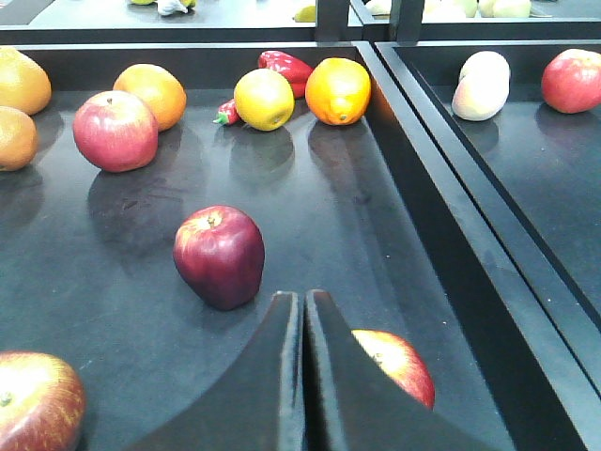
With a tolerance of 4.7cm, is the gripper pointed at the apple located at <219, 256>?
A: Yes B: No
B
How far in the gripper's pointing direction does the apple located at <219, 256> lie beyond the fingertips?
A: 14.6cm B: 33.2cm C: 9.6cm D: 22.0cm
D
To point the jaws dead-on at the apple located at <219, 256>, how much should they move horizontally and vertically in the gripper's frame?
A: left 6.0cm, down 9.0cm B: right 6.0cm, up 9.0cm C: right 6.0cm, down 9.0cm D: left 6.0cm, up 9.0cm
A
